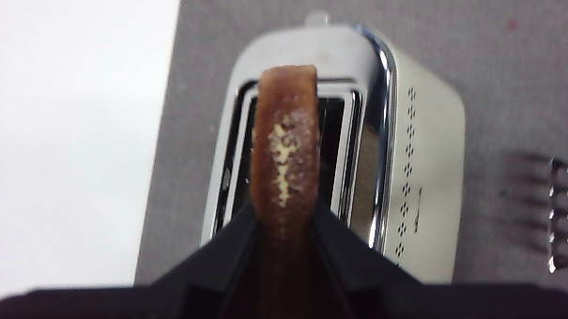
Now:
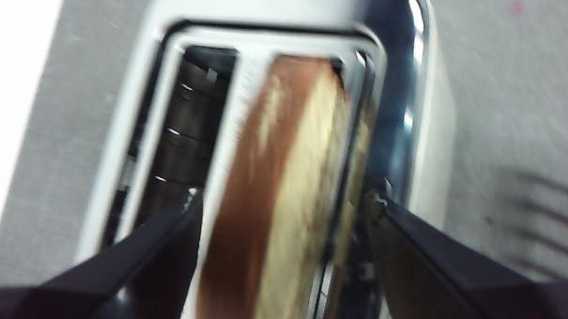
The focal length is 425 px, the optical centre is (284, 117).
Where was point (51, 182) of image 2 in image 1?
[177, 197]
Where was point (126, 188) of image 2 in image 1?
[227, 189]
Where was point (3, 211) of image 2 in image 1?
[146, 221]
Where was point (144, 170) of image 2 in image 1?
[237, 176]
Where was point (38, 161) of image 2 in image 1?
[167, 182]
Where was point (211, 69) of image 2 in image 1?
hidden
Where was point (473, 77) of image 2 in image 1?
[482, 85]
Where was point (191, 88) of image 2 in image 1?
hidden
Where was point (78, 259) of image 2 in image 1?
[204, 234]
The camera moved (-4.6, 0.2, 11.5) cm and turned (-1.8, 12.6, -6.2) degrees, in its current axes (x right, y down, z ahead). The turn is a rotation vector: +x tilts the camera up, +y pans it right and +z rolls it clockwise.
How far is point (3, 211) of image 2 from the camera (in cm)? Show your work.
Same point in image 1: (146, 221)
Lens distortion: small
Without the rotation = (146, 221) rotated by (1.8, -12.6, 6.2) degrees = (23, 195)
Shift in x = 23 − 3 = 20 px
Pixels from centre = 23 − 284 = -261 px
Depth = (focal length × move right − pixels from centre × move ahead) / shift = (425 × (-4.6) − (-261) × 11.5) / 20 = (-1955 − (-3001.5)) / 20 = 1046.5 / 20 = 52.3 cm
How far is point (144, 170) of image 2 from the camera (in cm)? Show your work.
Same point in image 1: (237, 176)
Lens distortion: small
Without the rotation = (237, 176) rotated by (1.8, -12.6, 6.2) degrees = (133, 154)
Shift in y = 154 − 170 = -16 px
Pixels from centre = 154 − 117 = 37 px
Depth = (focal length × move down − pixels from centre × move ahead) / shift = (425 × 0.2 − 37 × 11.5) / (-16) = (85 − 425.5) / (-16) = -340.5 / (-16) = 21.3 cm
